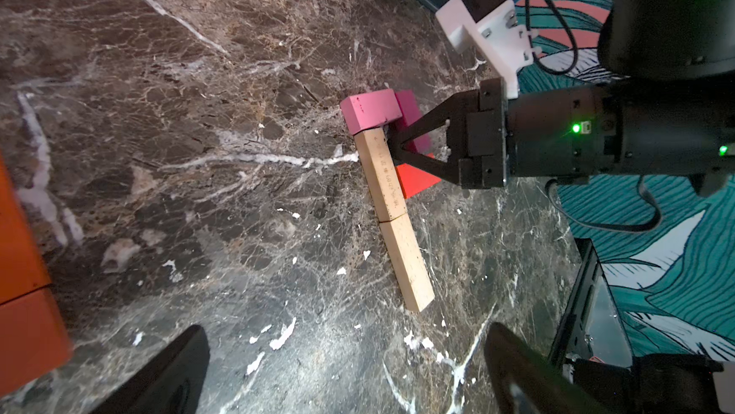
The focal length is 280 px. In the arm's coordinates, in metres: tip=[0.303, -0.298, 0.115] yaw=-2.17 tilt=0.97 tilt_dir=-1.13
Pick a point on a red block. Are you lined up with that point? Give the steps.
Red block: at (417, 180)
Where the gripper would land if lowered vertically: (244, 312)
Gap right in the picture: about 0.148 m
Gap up in the picture: about 0.101 m
Picture right, in the arm's axes = (cos(yaw), sin(yaw)) = (cos(-2.17), sin(-2.17)) = (-0.564, -0.826)
Picture up, in the arm's axes = (-sin(yaw), cos(yaw)) = (0.826, -0.564)
Move = gap right * picture right + gap up * picture up = 0.148 * (-0.564, -0.826) + 0.101 * (0.826, -0.564) = (0.000, -0.179) m
New position = tip + move = (0.303, -0.298) + (0.000, -0.179) = (0.303, -0.477) m
Length of the move = sqrt(0.000^2 + (-0.179)^2) = 0.179 m
Lined up (within 0.02 m)? 0.179 >= 0.02, so no
